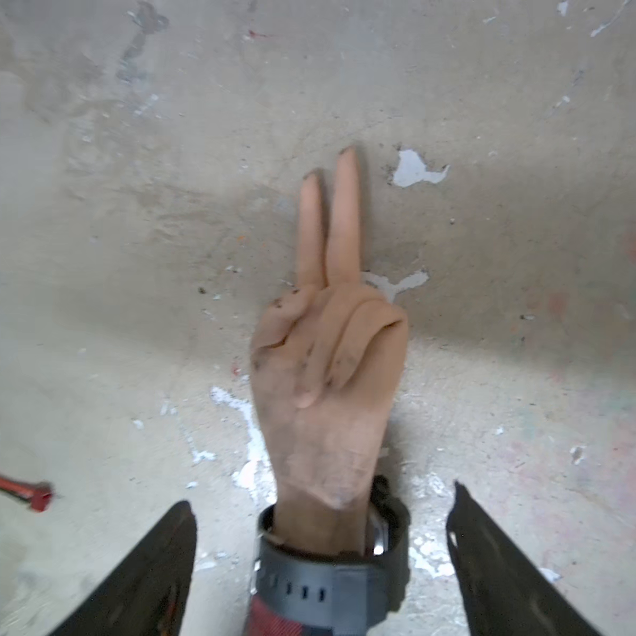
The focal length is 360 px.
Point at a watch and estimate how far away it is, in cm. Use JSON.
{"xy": [339, 592], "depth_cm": 13.9}
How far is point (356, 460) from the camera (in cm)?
16.2
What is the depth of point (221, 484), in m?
0.235
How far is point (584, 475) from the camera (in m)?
0.186
